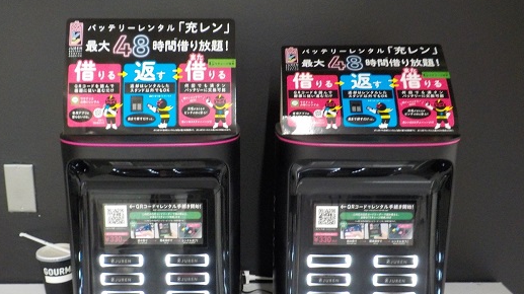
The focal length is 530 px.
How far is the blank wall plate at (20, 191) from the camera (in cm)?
129.2
